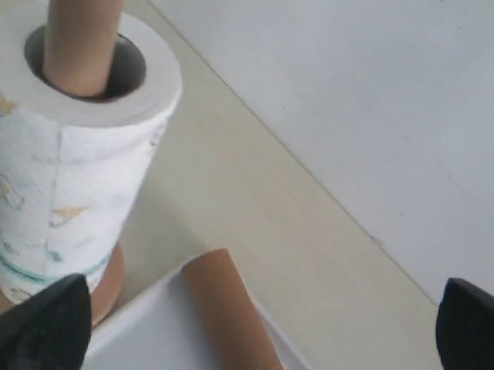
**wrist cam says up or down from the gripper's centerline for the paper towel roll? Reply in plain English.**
In the wrist camera frame, the gripper points at the paper towel roll by going up.

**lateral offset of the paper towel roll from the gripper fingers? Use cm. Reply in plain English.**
The side offset from the fingertips to the paper towel roll works out to 8.8 cm left.

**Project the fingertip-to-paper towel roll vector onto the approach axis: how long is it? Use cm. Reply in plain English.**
The approach-axis offset between the TCP and the paper towel roll is 8.8 cm.

